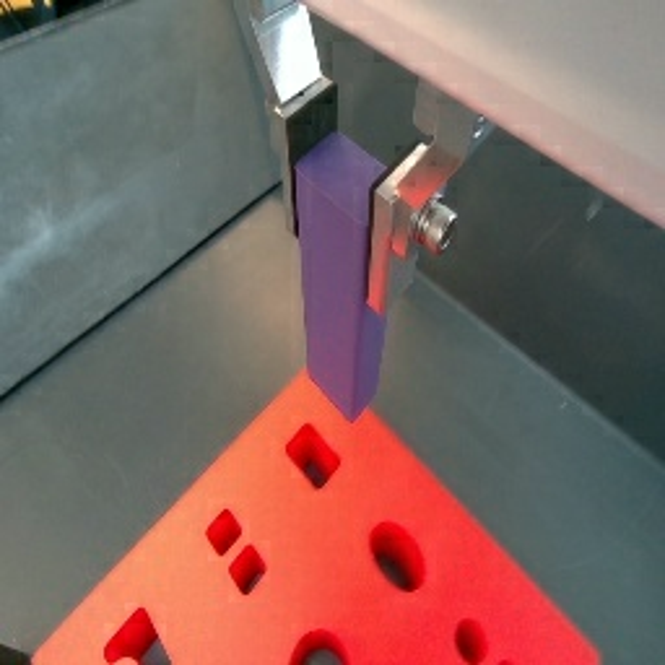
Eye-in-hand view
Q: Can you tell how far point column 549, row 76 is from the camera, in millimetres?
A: 63 millimetres
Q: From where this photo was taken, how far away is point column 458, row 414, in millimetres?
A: 358 millimetres
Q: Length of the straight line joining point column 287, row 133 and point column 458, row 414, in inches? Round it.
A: 11 inches
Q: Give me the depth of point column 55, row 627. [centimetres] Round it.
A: 28 centimetres
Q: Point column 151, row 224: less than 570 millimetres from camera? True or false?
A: true
